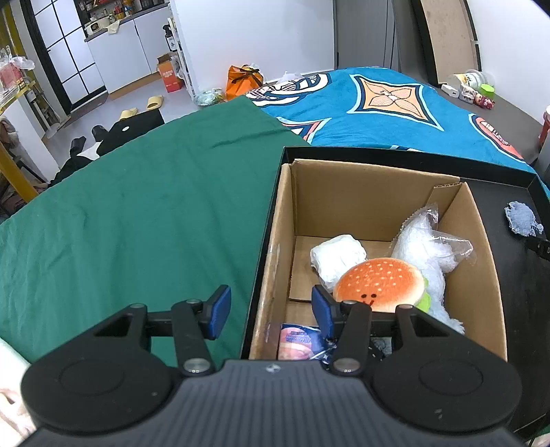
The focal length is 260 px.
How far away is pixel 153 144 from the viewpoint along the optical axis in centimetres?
41.9

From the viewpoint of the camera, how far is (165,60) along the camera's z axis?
1461 mm

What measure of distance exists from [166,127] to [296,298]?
16.33 inches

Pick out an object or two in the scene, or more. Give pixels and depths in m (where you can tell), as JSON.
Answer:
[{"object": "plush burger", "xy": [378, 283], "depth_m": 0.128}, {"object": "cardboard box", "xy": [481, 275], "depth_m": 0.124}, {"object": "black tray", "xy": [502, 203]}, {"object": "green cloth", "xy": [137, 206], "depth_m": 0.332}, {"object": "blue-pink packet", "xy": [299, 340], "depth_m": 0.162}]

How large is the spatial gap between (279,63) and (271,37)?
6.74 inches

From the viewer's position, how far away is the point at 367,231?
0.730 feet

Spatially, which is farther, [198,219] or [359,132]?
[359,132]

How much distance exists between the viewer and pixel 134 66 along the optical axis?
1.730 metres

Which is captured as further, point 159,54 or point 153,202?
point 159,54

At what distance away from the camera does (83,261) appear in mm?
286

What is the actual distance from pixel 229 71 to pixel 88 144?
3.911ft

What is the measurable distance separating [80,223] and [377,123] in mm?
511

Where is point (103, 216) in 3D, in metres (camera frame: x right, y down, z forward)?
(-0.258, -0.019, 0.333)

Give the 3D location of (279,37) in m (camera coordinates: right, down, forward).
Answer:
(0.043, -1.044, 1.114)

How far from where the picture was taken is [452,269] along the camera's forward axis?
0.156 meters

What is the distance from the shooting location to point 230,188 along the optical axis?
322 millimetres

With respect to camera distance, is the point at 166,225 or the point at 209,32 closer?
the point at 166,225

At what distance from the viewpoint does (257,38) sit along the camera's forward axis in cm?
108.6
